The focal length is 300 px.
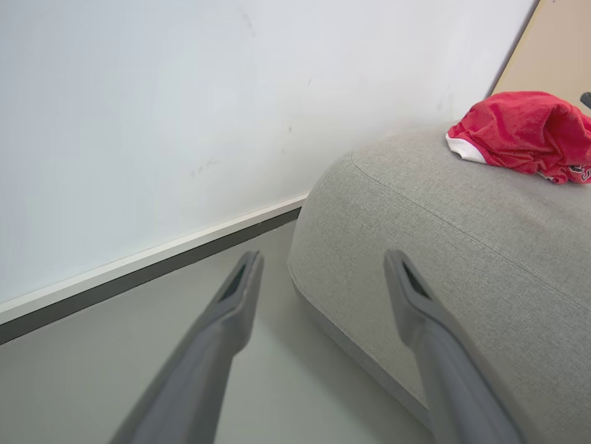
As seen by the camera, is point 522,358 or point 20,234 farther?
point 20,234

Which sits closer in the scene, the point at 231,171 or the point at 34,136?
the point at 34,136

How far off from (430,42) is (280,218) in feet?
2.042

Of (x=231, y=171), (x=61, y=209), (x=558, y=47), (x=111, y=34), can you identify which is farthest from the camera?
(x=558, y=47)

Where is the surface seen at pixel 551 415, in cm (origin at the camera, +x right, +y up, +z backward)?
(24.8, -18.8, -25.5)

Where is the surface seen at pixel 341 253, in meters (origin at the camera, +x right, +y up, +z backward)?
(0.063, -0.042, -0.398)

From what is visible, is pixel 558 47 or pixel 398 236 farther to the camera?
pixel 558 47

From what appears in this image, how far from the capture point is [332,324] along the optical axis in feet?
1.512

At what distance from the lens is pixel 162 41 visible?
1.273 feet

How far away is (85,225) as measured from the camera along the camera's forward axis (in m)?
0.447

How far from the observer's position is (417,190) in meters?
0.346

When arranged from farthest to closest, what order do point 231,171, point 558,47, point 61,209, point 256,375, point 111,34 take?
1. point 558,47
2. point 231,171
3. point 256,375
4. point 61,209
5. point 111,34

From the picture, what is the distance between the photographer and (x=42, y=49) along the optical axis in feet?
1.037

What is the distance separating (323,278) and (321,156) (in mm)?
405

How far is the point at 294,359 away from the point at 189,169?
36.8 centimetres

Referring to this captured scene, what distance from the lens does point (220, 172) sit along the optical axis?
1.858 feet

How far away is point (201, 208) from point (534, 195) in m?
0.524

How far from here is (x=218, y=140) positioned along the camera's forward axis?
20.69 inches

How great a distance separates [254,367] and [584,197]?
53.1cm

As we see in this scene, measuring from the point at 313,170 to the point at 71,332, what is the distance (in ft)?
1.898

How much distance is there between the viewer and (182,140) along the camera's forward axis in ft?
1.575

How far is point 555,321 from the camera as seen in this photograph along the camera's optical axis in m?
0.252

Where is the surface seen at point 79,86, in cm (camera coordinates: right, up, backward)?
(-24.4, 15.4, -35.5)
